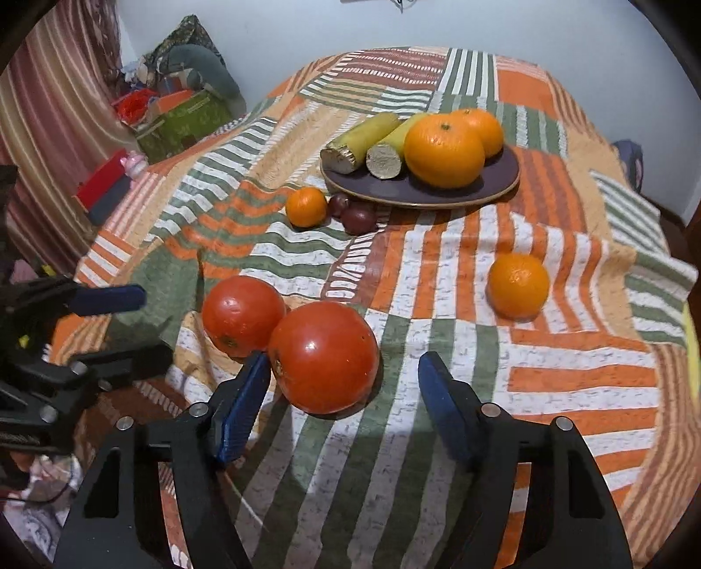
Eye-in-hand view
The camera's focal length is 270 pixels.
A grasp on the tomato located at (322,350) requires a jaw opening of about 4 cm.
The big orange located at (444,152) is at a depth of 17 cm.
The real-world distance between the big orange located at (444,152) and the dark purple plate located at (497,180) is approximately 6 cm.
